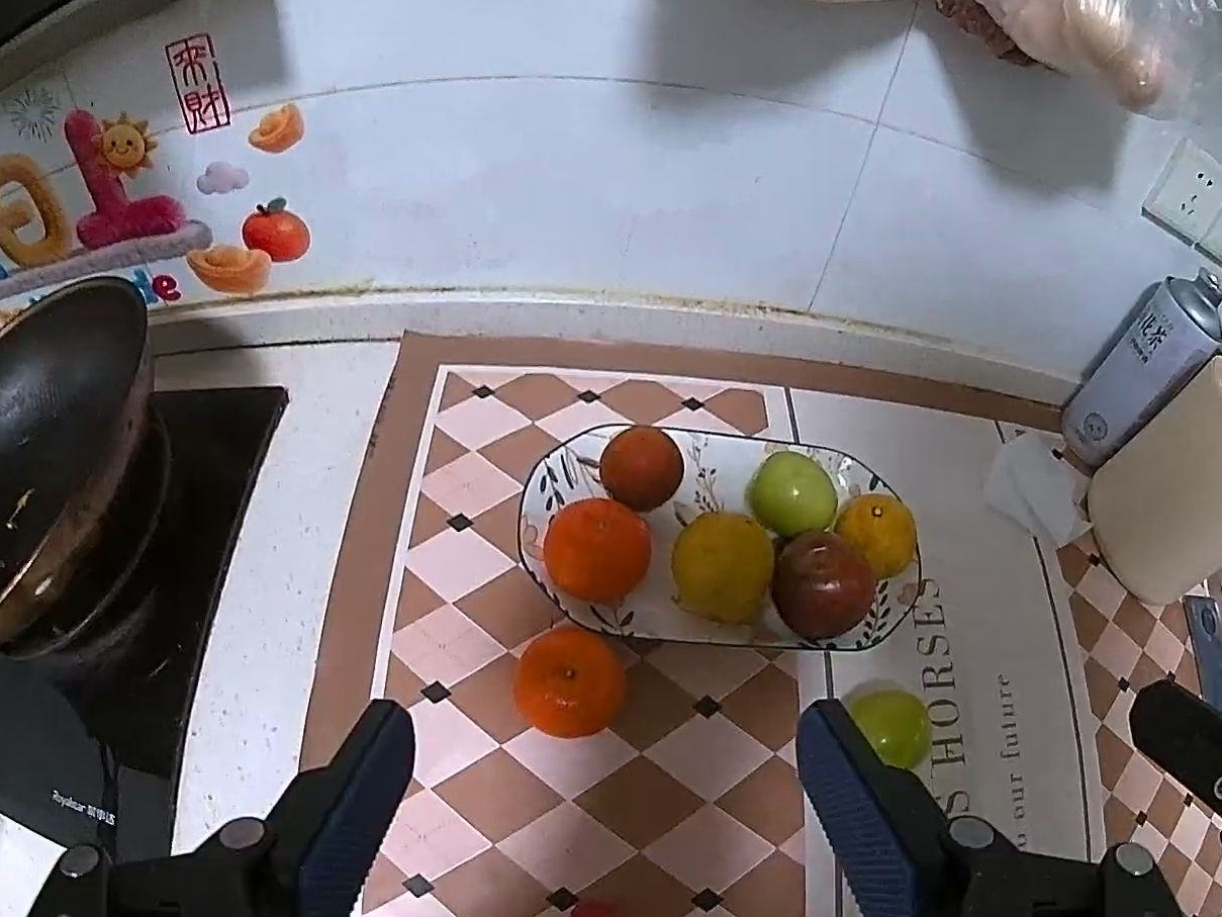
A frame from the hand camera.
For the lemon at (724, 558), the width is 2.4 in.
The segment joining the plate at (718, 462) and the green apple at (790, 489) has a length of 2.8 in.
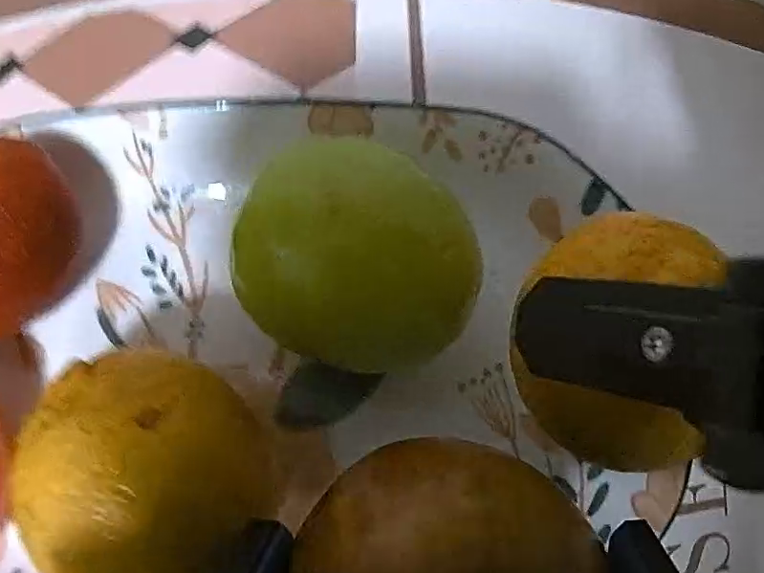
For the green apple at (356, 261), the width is 2.2 in.
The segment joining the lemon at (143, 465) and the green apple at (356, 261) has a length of 2.3 in.
